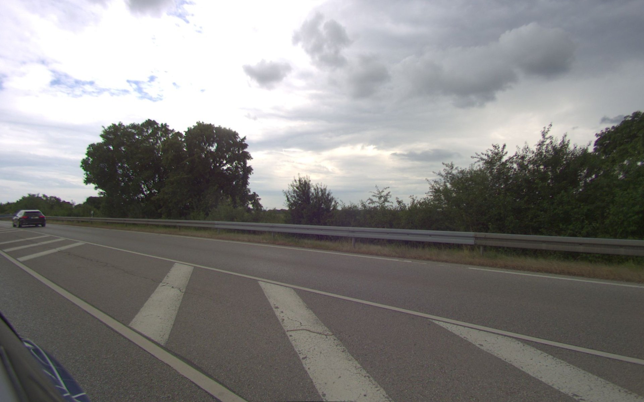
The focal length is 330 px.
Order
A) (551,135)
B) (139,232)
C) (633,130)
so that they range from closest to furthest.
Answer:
1. (551,135)
2. (139,232)
3. (633,130)

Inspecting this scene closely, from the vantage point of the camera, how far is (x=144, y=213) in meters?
28.2

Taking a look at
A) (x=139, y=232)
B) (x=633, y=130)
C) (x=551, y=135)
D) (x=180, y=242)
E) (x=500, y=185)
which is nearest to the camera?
(x=551, y=135)

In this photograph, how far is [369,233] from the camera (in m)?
10.6

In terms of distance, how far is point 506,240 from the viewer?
8.11 meters

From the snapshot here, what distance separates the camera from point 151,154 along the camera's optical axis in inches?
1229

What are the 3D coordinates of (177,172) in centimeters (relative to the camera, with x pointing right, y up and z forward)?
(-1131, 219, 2714)

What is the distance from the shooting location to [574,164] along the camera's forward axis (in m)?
8.83

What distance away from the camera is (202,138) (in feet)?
89.7

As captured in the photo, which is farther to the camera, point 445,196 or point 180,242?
point 180,242

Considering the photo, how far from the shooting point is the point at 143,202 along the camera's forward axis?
1288 inches

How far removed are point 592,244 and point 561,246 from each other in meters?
0.53

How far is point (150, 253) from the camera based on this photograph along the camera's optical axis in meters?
10.9

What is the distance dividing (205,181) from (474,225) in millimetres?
23868

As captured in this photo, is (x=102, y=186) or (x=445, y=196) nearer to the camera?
(x=445, y=196)

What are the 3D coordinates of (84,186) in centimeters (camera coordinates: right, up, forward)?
(-2260, 128, 3256)

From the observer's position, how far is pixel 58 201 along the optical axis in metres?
67.2

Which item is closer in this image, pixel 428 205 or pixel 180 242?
pixel 428 205

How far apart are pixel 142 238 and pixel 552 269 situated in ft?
54.9

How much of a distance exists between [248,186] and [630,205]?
25388mm

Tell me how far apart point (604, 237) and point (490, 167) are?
3302 millimetres

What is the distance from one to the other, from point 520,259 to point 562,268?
99cm

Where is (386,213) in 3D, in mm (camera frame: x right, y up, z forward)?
(2565, -497, 12341)
